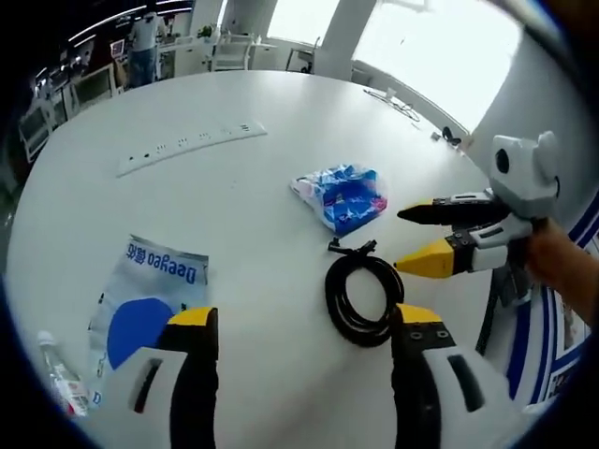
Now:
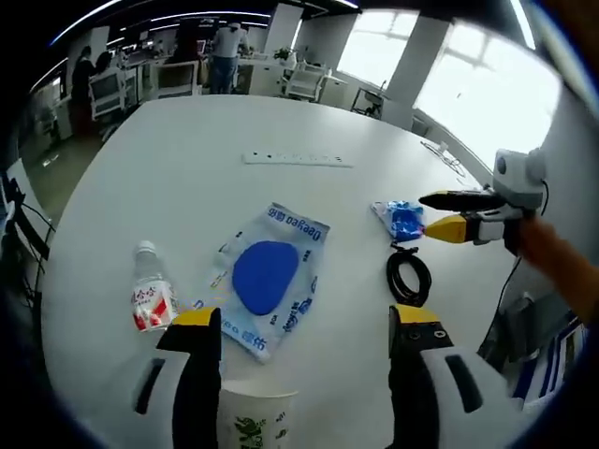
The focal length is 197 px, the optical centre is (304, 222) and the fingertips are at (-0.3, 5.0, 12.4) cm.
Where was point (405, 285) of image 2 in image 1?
[355, 312]
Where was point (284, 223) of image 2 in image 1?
[146, 265]
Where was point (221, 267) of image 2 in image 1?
[99, 348]
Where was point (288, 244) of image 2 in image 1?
[156, 299]
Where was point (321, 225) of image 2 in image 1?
[195, 258]
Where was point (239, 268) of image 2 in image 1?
[111, 345]
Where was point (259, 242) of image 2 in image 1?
[123, 304]
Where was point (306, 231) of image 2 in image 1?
[174, 272]
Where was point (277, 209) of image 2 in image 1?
[136, 244]
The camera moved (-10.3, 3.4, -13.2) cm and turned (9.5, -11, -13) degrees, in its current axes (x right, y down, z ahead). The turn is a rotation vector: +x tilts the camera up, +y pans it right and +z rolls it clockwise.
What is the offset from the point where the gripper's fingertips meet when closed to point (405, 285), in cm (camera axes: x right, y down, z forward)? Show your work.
Same point in image 1: (355, 312)
Lens distortion: large, but it has little effect on this depth
Corrected for the turn = (355, 312) rotated by (-9.5, 11, 13) degrees = (375, 379)
Parallax in y = 379 - 285 = 94 px
Pixels from centre = 379 - 222 = 157 px
Depth = (focal length * move down - pixels from centre * move ahead) / parallax = (197 * 3.4 - 157 * (-13.2)) / 94 = (669.8 - (-2072.4)) / 94 = 2742.2 / 94 = 29.2 cm
Right of the camera: about 17.2 cm
Down from the camera: about 10.7 cm
Offset = (right, down, depth) - fingertips = (17.2, 10.7, 29.2) - (-0.3, 5.0, 12.4) = (17.5, 5.7, 16.8) cm
Would closing now pinch that exact spot? no
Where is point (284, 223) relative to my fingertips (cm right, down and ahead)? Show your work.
Same point in image 1: (146, 265)
Lens distortion: too large to triangulate
Depth: about 29.8 cm
Right of the camera: about -3.0 cm
Down from the camera: about 0.0 cm
Offset = (right, down, depth) - fingertips = (-3.0, 0.0, 29.8) - (-0.3, 5.0, 12.4) = (-2.7, -5.0, 17.4) cm
Would closing now pinch that exact spot? no
